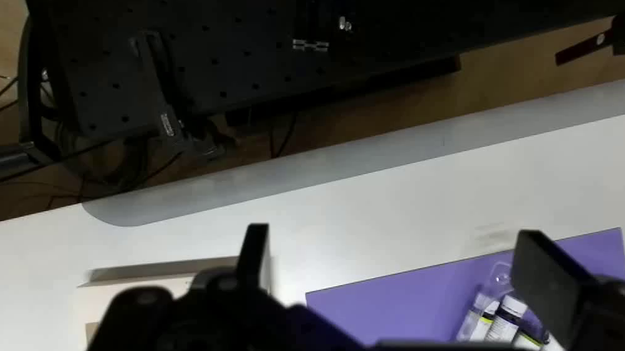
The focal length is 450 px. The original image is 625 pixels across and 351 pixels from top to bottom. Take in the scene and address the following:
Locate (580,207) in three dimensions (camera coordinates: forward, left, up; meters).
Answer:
(0.463, -0.271, -0.033)

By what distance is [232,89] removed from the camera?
447 mm

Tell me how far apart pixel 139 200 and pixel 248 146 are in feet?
2.551

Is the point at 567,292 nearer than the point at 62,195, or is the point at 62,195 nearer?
the point at 567,292

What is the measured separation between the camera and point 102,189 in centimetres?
126.1

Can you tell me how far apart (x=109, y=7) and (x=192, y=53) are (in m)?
0.089

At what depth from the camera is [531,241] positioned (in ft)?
0.482

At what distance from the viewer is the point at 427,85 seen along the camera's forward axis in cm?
124.7

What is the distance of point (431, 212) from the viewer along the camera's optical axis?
0.459m

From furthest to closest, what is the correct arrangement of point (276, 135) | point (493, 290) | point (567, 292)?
point (276, 135)
point (493, 290)
point (567, 292)

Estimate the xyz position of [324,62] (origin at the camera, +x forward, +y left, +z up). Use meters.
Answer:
(0.448, -0.012, 0.110)

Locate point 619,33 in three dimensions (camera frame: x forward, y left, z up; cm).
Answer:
(51.7, -34.1, 15.8)

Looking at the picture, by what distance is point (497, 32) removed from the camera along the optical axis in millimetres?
452

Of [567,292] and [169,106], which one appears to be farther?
[169,106]

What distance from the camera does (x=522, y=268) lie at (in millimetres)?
153

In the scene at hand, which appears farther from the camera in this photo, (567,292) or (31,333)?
(31,333)

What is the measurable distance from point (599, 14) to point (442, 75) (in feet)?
2.603

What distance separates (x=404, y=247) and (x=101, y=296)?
0.304 meters

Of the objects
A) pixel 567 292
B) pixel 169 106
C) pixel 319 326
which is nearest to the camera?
pixel 319 326

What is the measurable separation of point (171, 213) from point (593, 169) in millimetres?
426

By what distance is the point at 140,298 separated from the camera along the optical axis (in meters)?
0.103

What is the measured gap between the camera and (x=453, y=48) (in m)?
0.452

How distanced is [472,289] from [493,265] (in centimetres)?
3.2
